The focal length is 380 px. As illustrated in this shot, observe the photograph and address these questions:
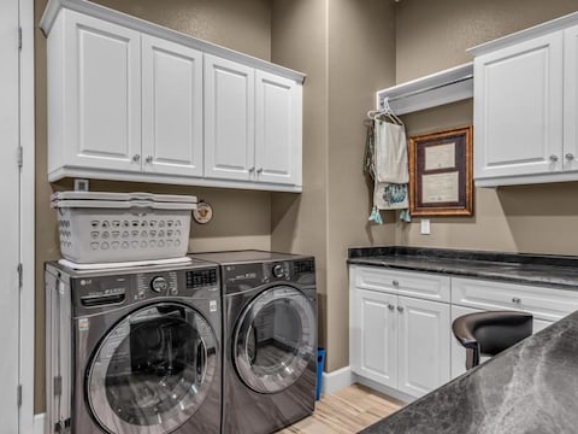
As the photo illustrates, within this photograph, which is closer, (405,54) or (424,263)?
(424,263)

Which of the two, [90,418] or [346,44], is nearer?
[90,418]

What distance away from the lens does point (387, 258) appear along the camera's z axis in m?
2.95

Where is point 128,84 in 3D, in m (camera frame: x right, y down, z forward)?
(-0.89, -0.73, 2.06)

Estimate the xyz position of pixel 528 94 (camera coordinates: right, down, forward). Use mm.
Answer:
(1400, -718, 2288)

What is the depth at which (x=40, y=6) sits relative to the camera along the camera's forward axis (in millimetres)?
2149

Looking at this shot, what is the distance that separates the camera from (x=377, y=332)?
2.70m

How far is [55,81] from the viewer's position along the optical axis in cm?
199

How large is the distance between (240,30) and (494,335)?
278 cm

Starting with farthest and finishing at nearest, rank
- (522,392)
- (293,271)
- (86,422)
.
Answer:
(293,271), (86,422), (522,392)

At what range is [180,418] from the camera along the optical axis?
1.84m

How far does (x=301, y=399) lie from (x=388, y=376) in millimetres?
651

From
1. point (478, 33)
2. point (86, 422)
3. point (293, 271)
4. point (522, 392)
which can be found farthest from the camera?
point (478, 33)

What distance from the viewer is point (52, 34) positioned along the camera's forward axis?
2042mm

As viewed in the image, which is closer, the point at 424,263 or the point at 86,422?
the point at 86,422

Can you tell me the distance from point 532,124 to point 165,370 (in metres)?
2.45

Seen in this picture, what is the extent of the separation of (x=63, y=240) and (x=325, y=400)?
1.97 m

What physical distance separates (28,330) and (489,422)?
7.80ft

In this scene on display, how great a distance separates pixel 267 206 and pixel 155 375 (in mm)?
1691

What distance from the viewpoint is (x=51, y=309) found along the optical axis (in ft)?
6.46

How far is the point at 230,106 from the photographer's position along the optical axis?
8.28ft

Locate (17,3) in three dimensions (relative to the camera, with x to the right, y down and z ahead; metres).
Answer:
(-1.53, -1.20, 2.07)

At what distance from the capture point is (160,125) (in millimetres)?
2198
